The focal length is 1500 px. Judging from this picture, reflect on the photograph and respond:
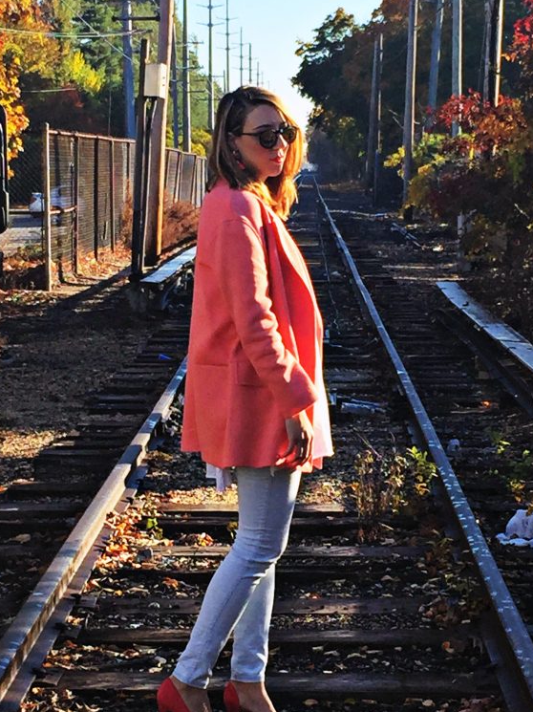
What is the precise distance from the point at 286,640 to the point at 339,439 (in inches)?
179

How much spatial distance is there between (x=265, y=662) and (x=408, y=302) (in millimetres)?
15511

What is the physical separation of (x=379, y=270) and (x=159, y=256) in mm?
3982

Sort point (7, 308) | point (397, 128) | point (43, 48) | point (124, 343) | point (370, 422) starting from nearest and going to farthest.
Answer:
point (370, 422), point (124, 343), point (7, 308), point (397, 128), point (43, 48)

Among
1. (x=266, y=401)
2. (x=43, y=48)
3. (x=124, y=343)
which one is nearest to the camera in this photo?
(x=266, y=401)

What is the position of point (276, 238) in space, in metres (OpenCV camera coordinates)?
(0.03, -0.35, 4.40)

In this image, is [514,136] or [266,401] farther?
[514,136]

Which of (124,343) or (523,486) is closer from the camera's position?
(523,486)

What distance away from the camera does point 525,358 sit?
1239 centimetres

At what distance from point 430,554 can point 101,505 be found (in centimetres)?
164

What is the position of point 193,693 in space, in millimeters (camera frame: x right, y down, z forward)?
(-226, 1044, 4629)

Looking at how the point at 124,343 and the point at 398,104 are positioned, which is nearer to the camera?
the point at 124,343

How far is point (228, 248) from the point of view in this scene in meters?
4.30

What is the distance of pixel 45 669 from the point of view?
5.23 metres

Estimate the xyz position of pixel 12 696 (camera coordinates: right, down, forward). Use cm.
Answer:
(-83, 111, 488)

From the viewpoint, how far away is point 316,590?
6.42 meters

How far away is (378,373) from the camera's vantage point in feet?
43.4

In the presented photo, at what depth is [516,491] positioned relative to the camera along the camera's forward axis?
8303 millimetres

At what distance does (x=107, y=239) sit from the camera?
28.2 metres

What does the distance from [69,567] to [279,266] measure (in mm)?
2306

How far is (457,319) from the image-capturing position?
55.9 ft

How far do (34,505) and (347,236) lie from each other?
30.1 m

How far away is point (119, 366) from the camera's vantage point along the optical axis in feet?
45.0
